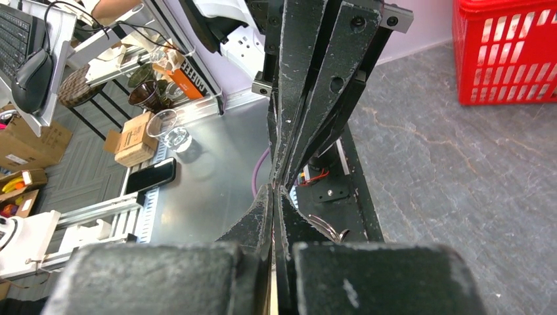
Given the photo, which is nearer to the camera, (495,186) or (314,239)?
(314,239)

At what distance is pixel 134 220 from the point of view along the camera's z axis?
686 millimetres

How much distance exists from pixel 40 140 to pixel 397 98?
2.845 meters

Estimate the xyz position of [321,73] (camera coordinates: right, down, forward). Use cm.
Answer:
(2.4, -4.7, 15.6)

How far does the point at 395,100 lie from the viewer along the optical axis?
63.4 cm

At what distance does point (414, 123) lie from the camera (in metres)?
0.586

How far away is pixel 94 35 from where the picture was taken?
59.2 centimetres

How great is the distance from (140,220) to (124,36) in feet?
1.386

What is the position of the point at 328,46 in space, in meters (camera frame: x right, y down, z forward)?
(0.027, -0.059, 0.149)

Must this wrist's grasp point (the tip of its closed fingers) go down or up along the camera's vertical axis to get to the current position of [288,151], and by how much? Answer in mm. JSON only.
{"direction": "up", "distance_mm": 21}

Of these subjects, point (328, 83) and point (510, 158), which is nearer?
point (328, 83)

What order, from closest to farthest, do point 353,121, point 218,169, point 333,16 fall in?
point 333,16 → point 353,121 → point 218,169

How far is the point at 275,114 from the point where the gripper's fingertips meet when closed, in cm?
6.2

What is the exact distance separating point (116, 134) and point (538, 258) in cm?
96.0

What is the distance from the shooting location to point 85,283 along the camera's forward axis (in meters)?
0.031

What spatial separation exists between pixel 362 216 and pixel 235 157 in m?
0.331

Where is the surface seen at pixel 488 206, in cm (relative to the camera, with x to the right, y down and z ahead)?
(34.3, 7.9, 45.6)

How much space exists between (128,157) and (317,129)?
742 mm

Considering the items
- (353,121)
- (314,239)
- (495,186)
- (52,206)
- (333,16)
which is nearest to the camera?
(314,239)

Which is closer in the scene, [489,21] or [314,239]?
[314,239]

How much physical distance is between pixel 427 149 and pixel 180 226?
0.542 meters

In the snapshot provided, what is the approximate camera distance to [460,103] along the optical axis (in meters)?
0.562

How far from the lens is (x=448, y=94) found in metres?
0.599

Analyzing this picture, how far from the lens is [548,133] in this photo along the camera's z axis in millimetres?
487

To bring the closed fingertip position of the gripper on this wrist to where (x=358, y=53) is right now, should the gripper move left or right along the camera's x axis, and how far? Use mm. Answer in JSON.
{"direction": "right", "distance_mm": 45}

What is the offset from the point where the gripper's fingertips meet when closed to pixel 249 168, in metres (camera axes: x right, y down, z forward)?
(-0.062, 0.006, 0.512)

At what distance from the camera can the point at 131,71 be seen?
3.774 ft
